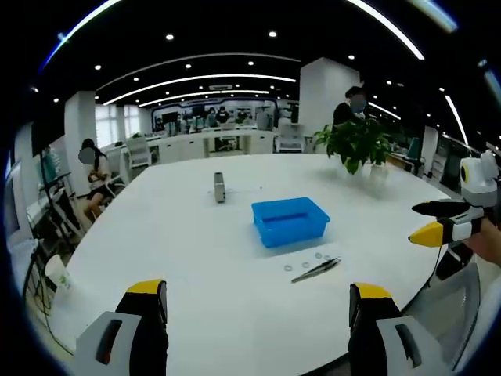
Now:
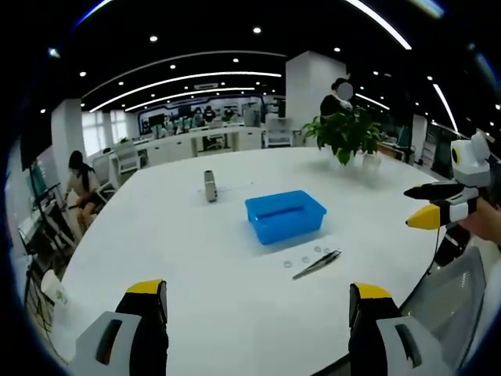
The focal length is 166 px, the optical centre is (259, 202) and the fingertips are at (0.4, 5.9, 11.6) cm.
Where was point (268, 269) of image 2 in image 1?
[270, 272]
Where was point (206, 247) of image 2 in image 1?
[211, 247]
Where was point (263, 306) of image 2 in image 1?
[262, 306]
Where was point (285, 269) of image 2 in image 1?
[285, 273]
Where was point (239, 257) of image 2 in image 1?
[242, 258]
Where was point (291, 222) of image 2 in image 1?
[295, 227]
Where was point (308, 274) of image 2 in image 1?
[306, 279]
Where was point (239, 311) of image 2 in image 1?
[239, 309]
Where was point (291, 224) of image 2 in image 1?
[295, 230]
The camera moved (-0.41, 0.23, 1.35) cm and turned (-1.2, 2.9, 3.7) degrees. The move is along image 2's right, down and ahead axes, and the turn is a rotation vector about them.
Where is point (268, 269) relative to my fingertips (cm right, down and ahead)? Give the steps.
In image 1: (270, 272)
Lens distortion: small
Corrected for the turn = (270, 272) rotated by (1.2, -2.9, -3.7) degrees = (266, 267)
Parallax in x = 266 - 268 = -2 px, too small to triangulate
Depth ≈ 29.2 cm
Right of the camera ≈ 1.8 cm
Down from the camera ≈ 12.4 cm
From the fingertips = (right, down, depth) - fingertips = (1.8, 12.4, 29.2) - (0.4, 5.9, 11.6) = (1.4, 6.5, 17.6) cm
Between the fingers? no
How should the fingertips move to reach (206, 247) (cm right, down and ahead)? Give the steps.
In image 1: (211, 247)
Lens distortion: small
Corrected for the turn = (211, 247) rotated by (1.2, -2.9, -3.7) degrees = (205, 247)
Parallax in x = 205 - 206 = -1 px, too small to triangulate
Depth ≈ 33.8 cm
Right of the camera ≈ -11.6 cm
Down from the camera ≈ 9.9 cm
From the fingertips = (right, down, depth) - fingertips = (-11.6, 9.9, 33.8) - (0.4, 5.9, 11.6) = (-12.0, 4.0, 22.2) cm
Between the fingers? no
